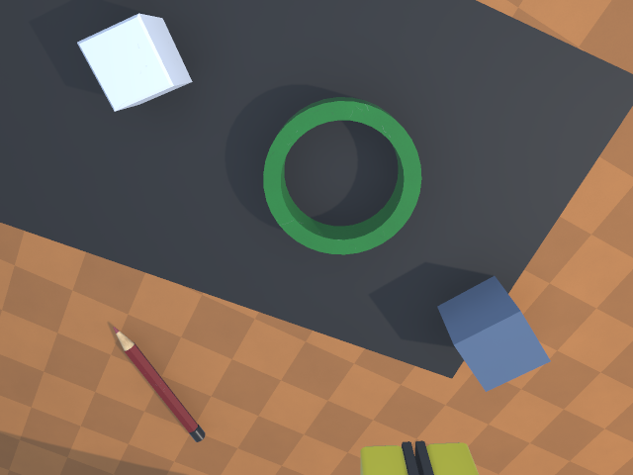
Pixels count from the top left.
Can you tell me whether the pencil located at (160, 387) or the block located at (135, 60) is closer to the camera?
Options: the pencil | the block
the block
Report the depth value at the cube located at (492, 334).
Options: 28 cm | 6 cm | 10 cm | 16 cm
28 cm
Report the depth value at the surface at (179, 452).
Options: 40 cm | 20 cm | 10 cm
40 cm
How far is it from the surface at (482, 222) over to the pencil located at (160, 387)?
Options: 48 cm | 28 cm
28 cm
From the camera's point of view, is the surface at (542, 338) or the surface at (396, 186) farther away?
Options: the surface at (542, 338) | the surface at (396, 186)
the surface at (542, 338)
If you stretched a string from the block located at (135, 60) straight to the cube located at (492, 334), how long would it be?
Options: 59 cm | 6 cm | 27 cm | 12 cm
27 cm
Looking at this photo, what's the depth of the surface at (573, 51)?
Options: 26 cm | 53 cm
26 cm
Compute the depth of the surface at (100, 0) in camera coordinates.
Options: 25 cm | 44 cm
25 cm
